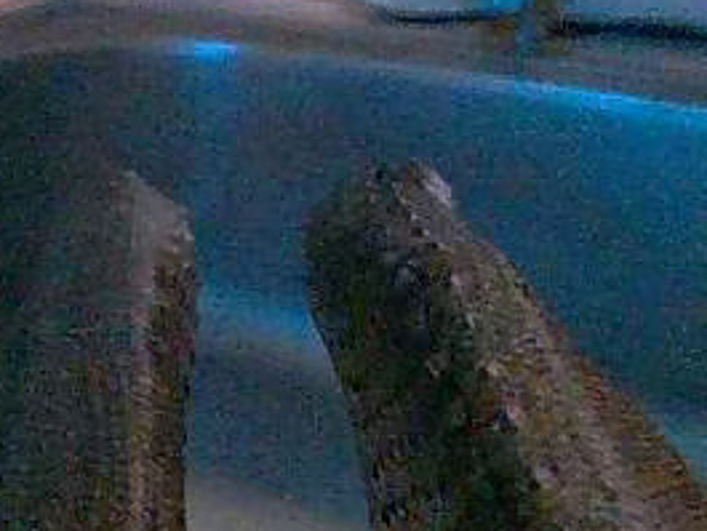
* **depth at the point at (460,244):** 8.6 cm
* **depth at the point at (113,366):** 7.0 cm
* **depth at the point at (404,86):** 50.6 cm
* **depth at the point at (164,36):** 52.5 cm
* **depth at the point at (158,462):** 6.7 cm
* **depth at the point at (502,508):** 6.8 cm
